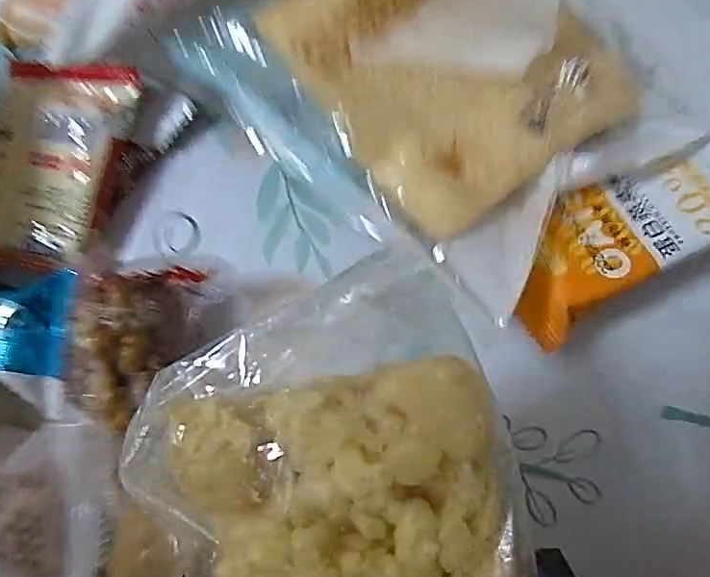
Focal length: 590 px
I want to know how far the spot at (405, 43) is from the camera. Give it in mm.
145 millimetres

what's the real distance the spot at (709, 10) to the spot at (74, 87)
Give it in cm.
23.8 centimetres

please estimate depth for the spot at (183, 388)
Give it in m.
0.107 metres

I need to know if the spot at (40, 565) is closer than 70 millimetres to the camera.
no

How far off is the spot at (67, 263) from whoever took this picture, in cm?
17.7 centimetres

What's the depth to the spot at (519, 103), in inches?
5.8 inches

